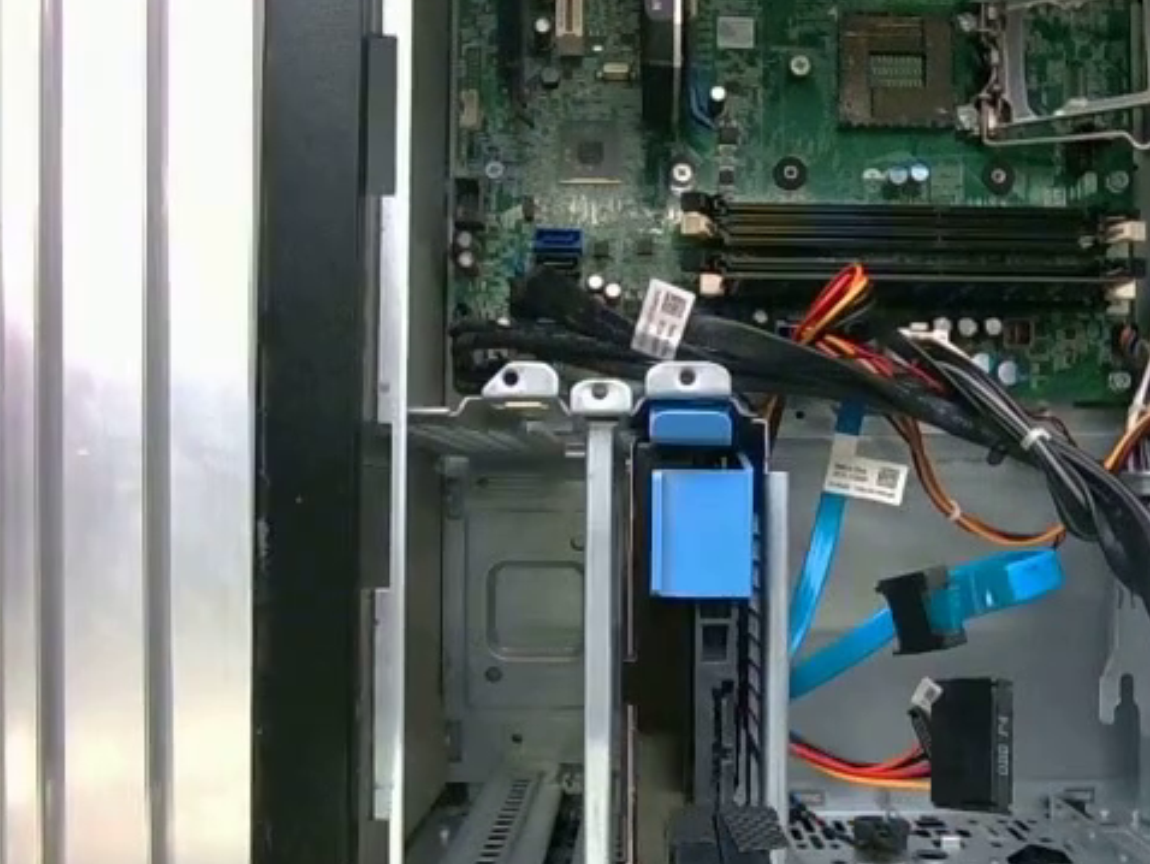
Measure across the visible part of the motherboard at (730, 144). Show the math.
True size ~ 24.4 cm
Opposite edges: (452, 141), (1133, 149)
Apparent size = sqrt((1133 - 452)**2 + (149 - 141)**2) = 681 px
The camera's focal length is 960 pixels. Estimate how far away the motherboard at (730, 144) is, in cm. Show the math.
Depth = focal length * true size / apparent size = 960 * 24.4 / 681 = 34.4 cm
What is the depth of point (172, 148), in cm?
35.6
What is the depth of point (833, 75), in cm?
34.2
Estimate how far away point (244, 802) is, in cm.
35.1
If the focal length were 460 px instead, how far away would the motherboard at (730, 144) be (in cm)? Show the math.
Depth = focal length * true size / apparent size = 460 * 24.4 / 681 = 16.5 cm
